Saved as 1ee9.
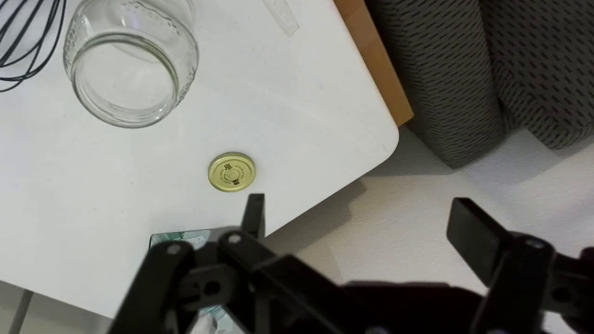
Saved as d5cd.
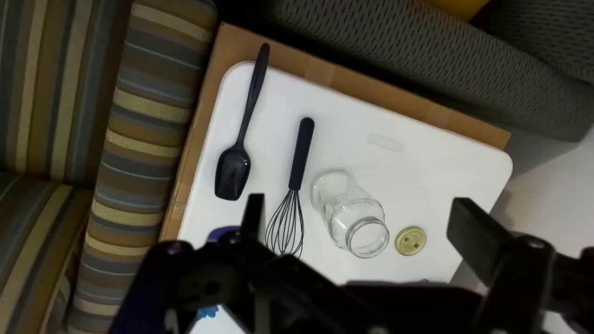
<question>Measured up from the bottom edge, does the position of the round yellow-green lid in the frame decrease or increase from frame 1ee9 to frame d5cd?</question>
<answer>decrease</answer>
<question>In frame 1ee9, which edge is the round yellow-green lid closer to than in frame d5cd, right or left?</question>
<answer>left</answer>
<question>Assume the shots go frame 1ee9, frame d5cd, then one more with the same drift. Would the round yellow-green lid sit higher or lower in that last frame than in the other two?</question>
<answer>lower</answer>
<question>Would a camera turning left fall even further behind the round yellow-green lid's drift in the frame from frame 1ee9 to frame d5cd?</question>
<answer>yes</answer>
